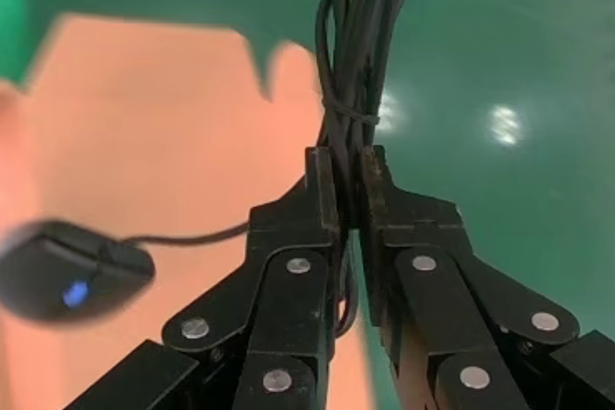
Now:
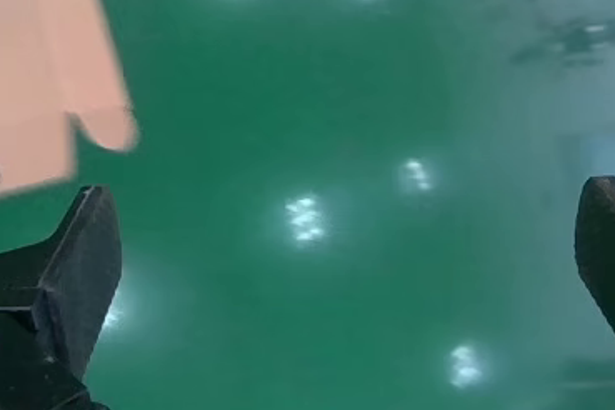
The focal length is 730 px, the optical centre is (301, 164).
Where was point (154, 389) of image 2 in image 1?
out of view
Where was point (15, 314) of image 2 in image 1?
on the gripper
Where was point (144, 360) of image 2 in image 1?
out of view
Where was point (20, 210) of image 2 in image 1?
out of view
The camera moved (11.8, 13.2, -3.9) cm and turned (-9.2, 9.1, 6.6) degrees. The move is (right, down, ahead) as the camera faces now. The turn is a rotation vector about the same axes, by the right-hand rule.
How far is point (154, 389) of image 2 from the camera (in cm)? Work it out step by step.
Match in image 1: out of view, so can't triangulate
Estimated depth ≈ 54.3 cm
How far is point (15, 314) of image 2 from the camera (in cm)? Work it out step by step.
Match in image 1: it moves with the camera, so can't triangulate
Estimated depth ≈ 10.6 cm
